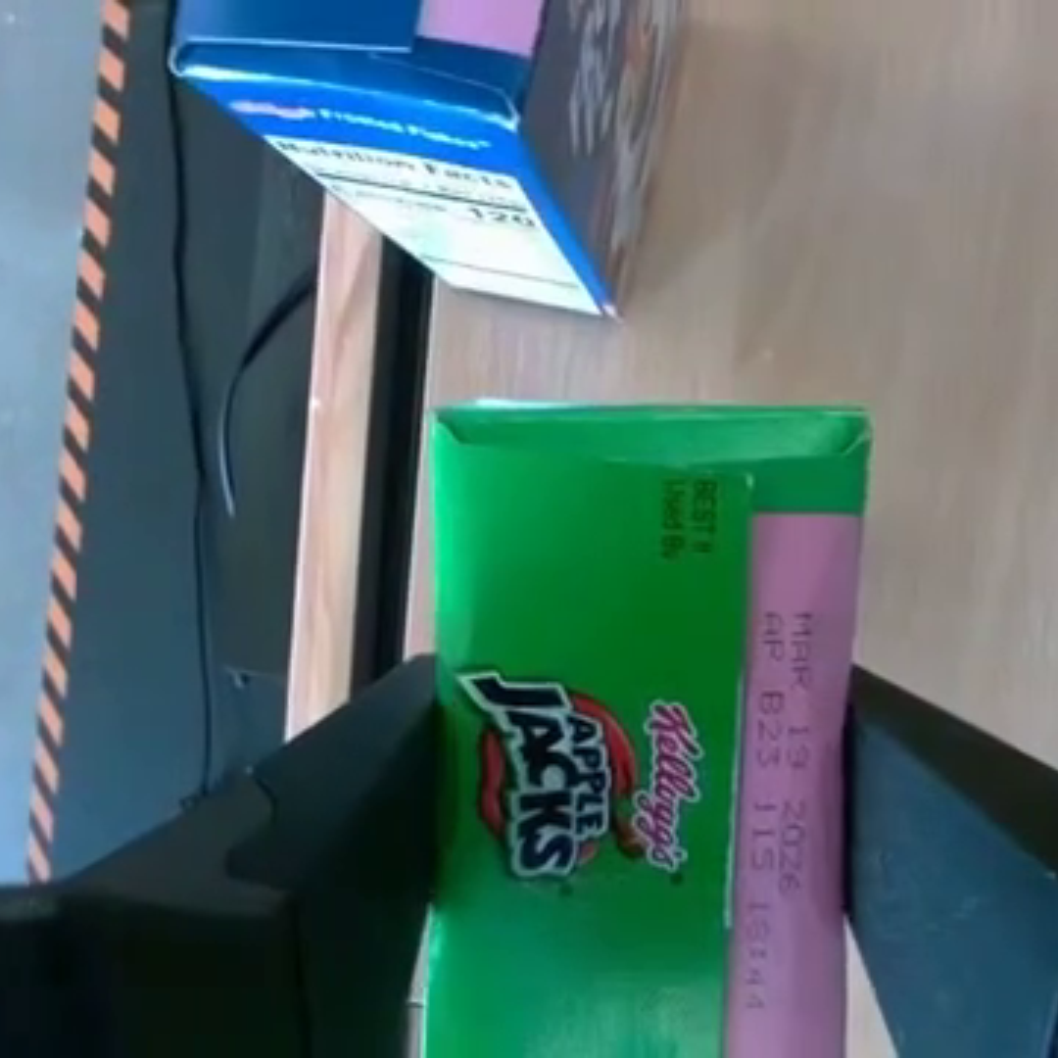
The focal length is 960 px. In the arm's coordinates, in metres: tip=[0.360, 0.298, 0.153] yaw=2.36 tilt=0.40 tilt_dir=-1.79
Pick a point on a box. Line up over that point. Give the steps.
Box: at (648, 527)
Spot straight below the gripper: (641, 703)
Offset right in the picture ≈ 0.004 m
Offset up in the picture ≈ 0.020 m
Picture right, in the arm's axes = (cos(yaw), sin(yaw)) = (cos(2.36), sin(2.36)) = (-0.710, 0.704)
Picture up, in the arm's axes = (-sin(yaw), cos(yaw)) = (-0.704, -0.710)
Move = offset right · picture right + offset up · picture up = 0.004 · (-0.710, 0.704) + 0.020 · (-0.704, -0.710) = (-0.017, -0.011) m
New position = tip + move = (0.360, 0.298) + (-0.017, -0.011) = (0.343, 0.287) m
Length of the move = √((-0.017)² + (-0.011)²) = 0.02025 m
Lined up before the move (within 0.02 m)? 0.02025 ≥ 0.02, so no
